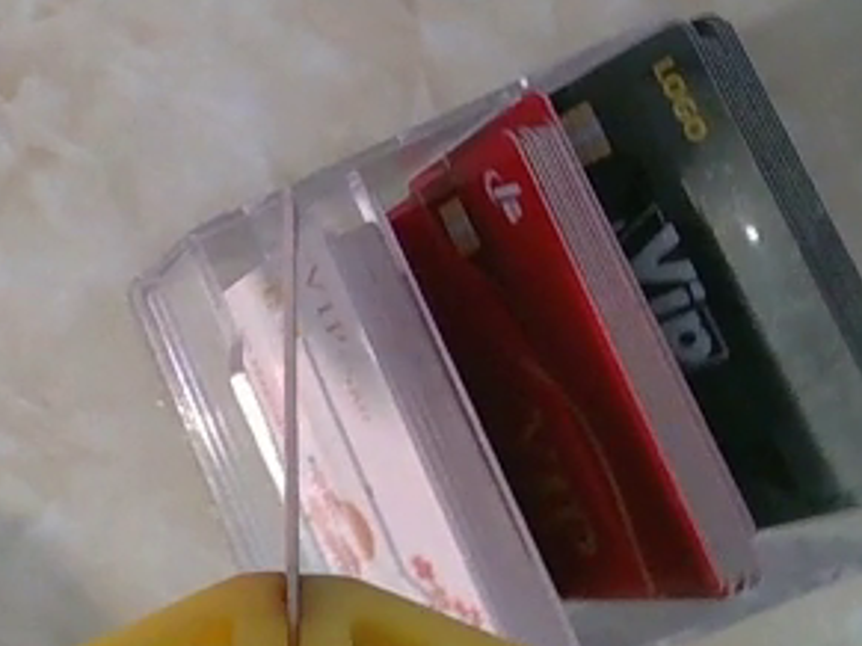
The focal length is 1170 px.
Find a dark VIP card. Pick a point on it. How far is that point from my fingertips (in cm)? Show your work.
Where the fingertips would meet: at (286, 639), depth ≈ 9.3 cm
Dark VIP card: at (783, 348), depth ≈ 20.0 cm
Ahead = object depth - fingertip depth = 20.0 - 9.3 = 10.7 cm
Right of the fingertips ≈ 8.6 cm
Down from the fingertips ≈ -1.0 cm
Distance = √(ahead² + right² + down²) = √(10.7² + 8.6² + (-1.0)²) = 13.8 cm
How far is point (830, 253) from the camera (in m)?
0.197
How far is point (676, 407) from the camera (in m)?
0.196
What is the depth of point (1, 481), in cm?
25.8
